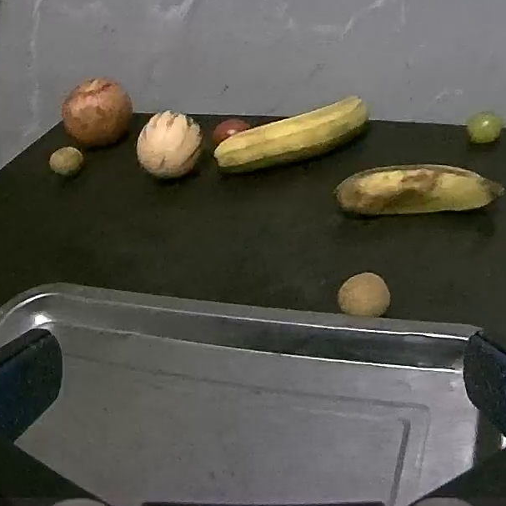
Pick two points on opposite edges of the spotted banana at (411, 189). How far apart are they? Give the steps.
Actual span ≈ 10.7 cm
Edges: (334, 193), (500, 186)
Apparent span = √((500 - 334)² + (193 - 186)²) = 166 px
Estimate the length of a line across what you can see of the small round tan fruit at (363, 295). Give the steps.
Actual span ≈ 2.8 cm
Edges: (337, 295), (390, 295)
Apparent span = 390 - 337 = 53 px
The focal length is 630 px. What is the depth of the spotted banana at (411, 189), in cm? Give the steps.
Depth = focal length · actual span / apparent span = 630 · 10.7 / 166 = 40.6 cm
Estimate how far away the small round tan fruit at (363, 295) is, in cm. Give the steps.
Depth = focal length · actual span / apparent span = 630 · 2.8 / 53 = 33.3 cm
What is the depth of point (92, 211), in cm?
48.5
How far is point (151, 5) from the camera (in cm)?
55.9
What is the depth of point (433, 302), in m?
0.339
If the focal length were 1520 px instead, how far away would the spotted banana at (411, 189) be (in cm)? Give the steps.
Depth = focal length · actual span / apparent span = 1520 · 10.7 / 166 = 98.0 cm
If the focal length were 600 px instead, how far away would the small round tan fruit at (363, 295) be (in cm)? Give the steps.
Depth = focal length · actual span / apparent span = 600 · 2.8 / 53 = 31.7 cm
